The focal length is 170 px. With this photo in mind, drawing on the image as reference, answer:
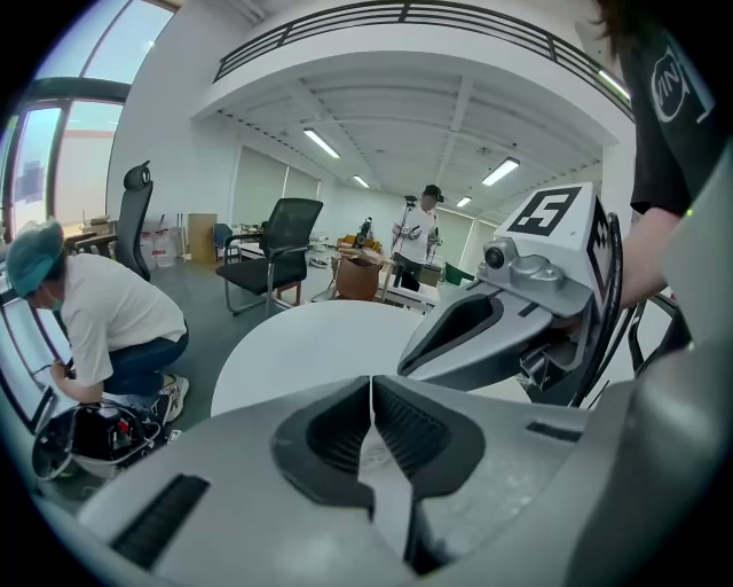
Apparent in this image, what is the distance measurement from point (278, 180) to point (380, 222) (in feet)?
10.121

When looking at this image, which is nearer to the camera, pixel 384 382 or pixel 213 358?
pixel 384 382

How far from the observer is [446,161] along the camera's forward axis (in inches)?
100.50

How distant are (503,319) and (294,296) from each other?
87.99 inches

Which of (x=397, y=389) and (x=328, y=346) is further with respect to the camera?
(x=328, y=346)

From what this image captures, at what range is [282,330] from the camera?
28.3 cm

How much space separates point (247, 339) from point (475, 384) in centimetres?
29.1

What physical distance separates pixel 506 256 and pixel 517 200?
5171 millimetres

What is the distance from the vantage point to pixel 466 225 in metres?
4.759

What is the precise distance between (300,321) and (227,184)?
420.8 cm

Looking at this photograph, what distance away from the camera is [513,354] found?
0.082m

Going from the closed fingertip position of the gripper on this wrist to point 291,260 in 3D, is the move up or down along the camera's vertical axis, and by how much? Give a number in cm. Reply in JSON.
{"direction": "up", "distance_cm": 28.3}

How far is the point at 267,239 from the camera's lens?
1268 mm

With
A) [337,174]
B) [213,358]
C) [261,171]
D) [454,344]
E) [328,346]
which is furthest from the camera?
[337,174]

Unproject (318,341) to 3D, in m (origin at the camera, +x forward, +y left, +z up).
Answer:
(0.291, 0.087, -0.087)

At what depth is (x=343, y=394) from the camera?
8.2cm

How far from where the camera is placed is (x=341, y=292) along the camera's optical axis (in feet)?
3.416

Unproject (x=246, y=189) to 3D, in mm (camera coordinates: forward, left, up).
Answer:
(3108, 2747, 2304)

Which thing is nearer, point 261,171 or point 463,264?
point 261,171

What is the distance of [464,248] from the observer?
495.3 centimetres

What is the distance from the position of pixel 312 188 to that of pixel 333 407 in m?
6.204

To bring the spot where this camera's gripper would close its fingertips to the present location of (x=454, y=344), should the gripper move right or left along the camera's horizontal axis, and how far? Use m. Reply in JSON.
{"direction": "right", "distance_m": 0.049}

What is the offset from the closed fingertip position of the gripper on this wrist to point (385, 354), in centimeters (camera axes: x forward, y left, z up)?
(19.1, -2.3, -6.1)

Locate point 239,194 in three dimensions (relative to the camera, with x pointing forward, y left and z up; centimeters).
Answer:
(299.2, 281.9, 213.7)

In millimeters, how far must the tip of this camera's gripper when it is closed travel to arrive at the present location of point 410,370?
21

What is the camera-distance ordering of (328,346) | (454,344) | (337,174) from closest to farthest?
1. (454,344)
2. (328,346)
3. (337,174)

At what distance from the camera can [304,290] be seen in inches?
102.18
